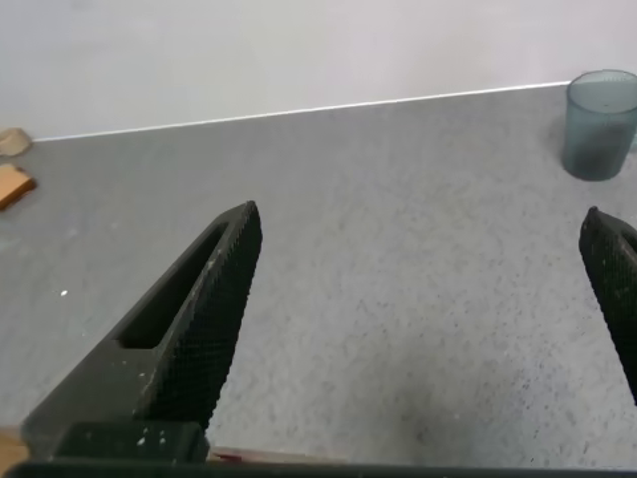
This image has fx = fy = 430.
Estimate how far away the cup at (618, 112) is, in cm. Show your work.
Physical size ≈ 12.1 cm
Opposite edges: (614, 176), (621, 71)
Size in the image = √((621 − 614)² + (176 − 71)²) = 105 px
Depth = focal length × physical size ÷ size in the image = 430 × 12.1 ÷ 105 = 49.6 cm
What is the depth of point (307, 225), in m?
0.590
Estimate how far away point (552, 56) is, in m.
0.638
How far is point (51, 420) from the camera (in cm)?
6.2
